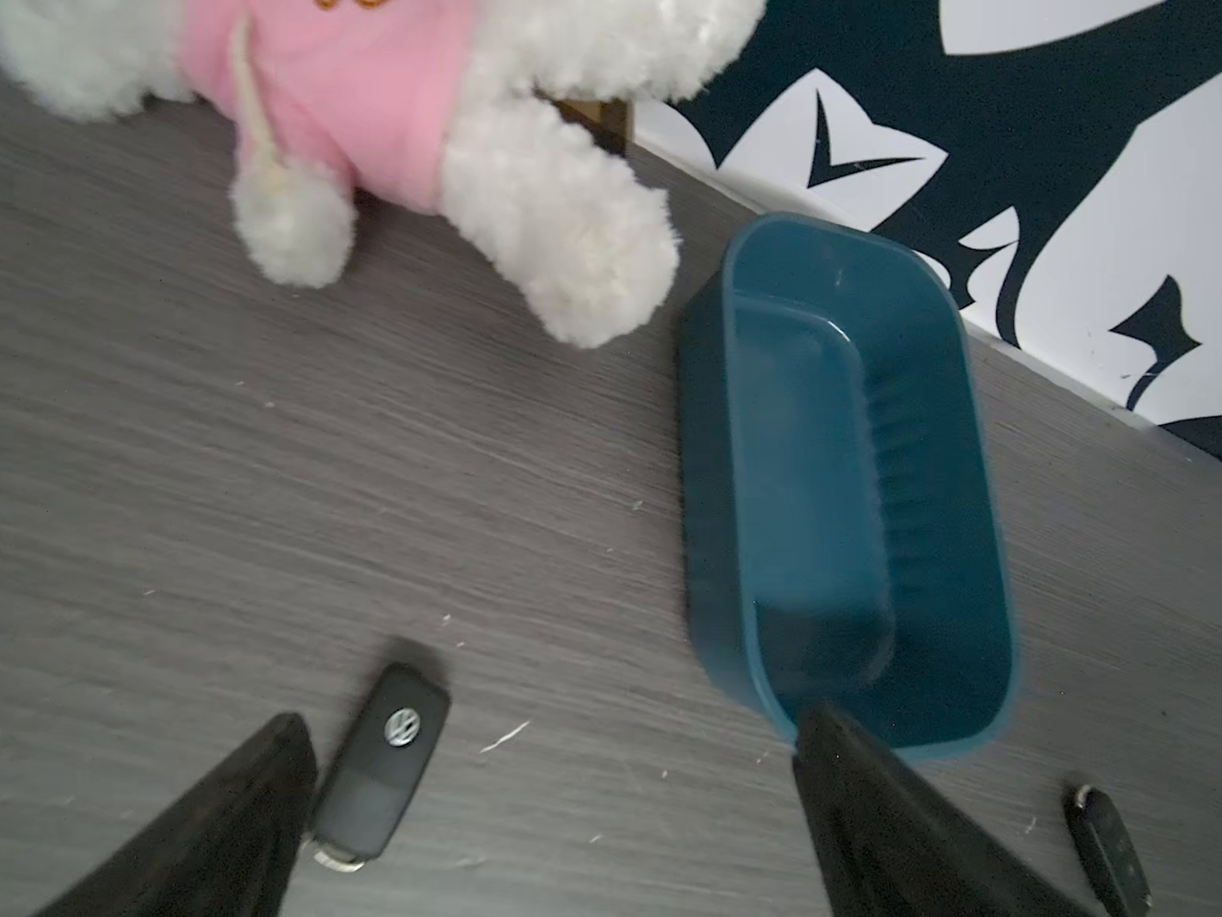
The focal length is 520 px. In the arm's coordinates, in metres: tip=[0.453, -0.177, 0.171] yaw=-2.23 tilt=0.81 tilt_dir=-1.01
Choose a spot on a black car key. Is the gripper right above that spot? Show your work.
Black car key: pixel (383, 758)
Spot straight below the gripper: (429, 665)
Gap right in the image ≈ -0.019 m
Gap up in the image ≈ -0.031 m
Image right, in the arm's axes = (cos(yaw), sin(yaw)) = (cos(-2.23), sin(-2.23)) = (-0.612, -0.790)
Image up, in the arm's axes = (-sin(yaw), cos(yaw)) = (0.790, -0.612)
Move = gap right × image right + gap up × image up = -0.019 × (-0.612, -0.790) + (-0.031) × (0.790, -0.612) = (-0.013, 0.034) m
Goal = tip + move = (0.453, -0.177) + (-0.013, 0.034) = (0.440, -0.143) m
Distance to move = √((-0.013)² + 0.034²) = 0.036 m
Lined up (within 0.02 m)? 0.036 ≥ 0.02, so no
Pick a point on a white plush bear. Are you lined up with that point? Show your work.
White plush bear: pixel (377, 95)
Spot straight below the gripper: (429, 665)
Gap right in the image ≈ -0.042 m
Gap up in the image ≈ 0.203 m
Image right, in the arm's axes = (cos(yaw), sin(yaw)) = (cos(-2.23), sin(-2.23)) = (-0.612, -0.790)
Image up, in the arm's axes = (-sin(yaw), cos(yaw)) = (0.790, -0.612)
Move = gap right × image right + gap up × image up = -0.042 × (-0.612, -0.790) + 0.203 × (0.790, -0.612) = (0.186, -0.091) m
Goal = tip + move = (0.453, -0.177) + (0.186, -0.091) = (0.639, -0.268) m
Distance to move = √(0.186² + (-0.091)²) = 0.207 m
Lined up (within 0.02 m)? 0.207 ≥ 0.02, so no
